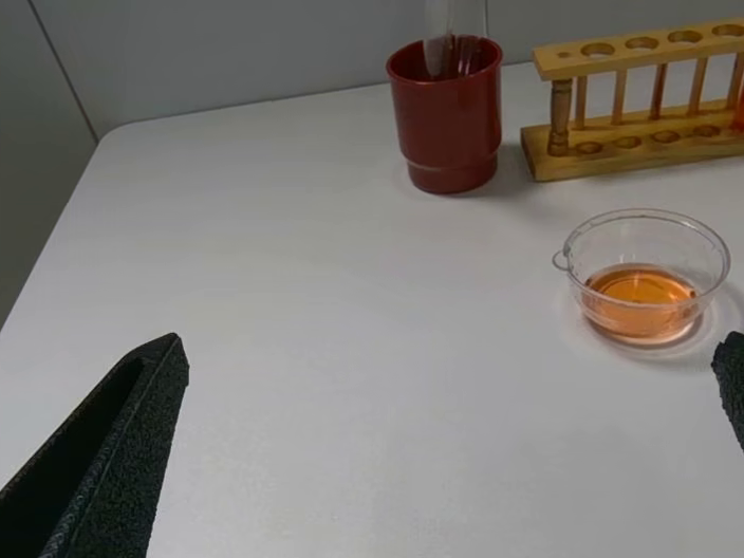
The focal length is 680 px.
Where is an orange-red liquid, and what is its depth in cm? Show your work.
Position in the image: (648, 320)
Opposite edges: (583, 296), (698, 312)
Span in pixels = sqrt((698 - 583)^2 + (312 - 296)^2) = 116 px
True span: about 6.2 cm
Distance from the camera = focal length * true span / span in pixels = 680 * 6.2 / 116 = 36.3 cm
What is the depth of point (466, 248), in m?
0.460
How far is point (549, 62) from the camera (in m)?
0.453
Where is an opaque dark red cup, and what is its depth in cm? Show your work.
Position in the image: (446, 109)
Opposite edges: (396, 119), (498, 113)
Span in pixels = sqrt((498 - 396)^2 + (119 - 113)^2) = 102 px
True span: about 7.2 cm
Distance from the camera = focal length * true span / span in pixels = 680 * 7.2 / 102 = 48.0 cm
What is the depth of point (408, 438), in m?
0.357
